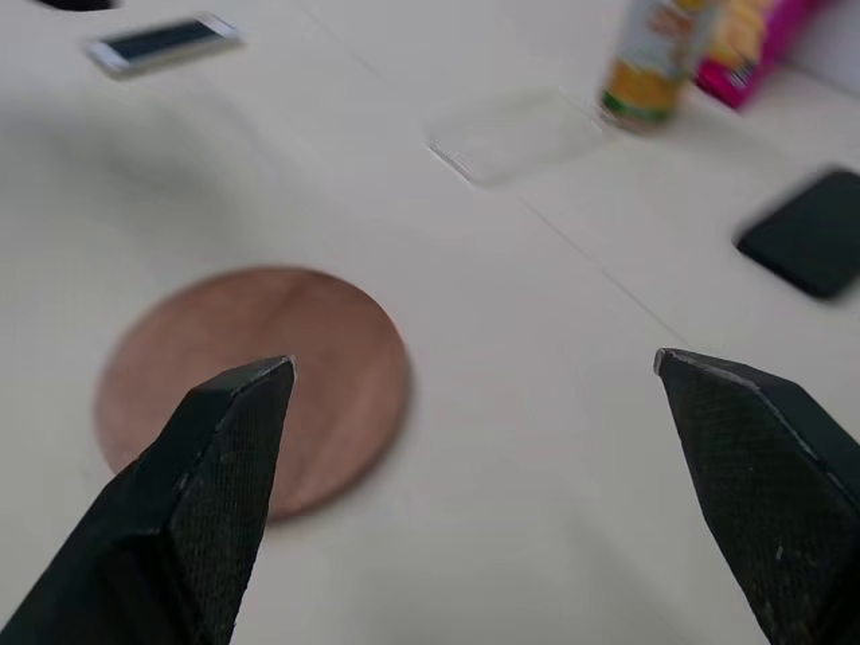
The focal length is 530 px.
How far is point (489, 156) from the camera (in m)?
0.409
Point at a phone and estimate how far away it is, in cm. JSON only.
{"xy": [126, 54], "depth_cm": 44.8}
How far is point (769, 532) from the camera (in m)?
0.070
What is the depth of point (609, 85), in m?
0.438
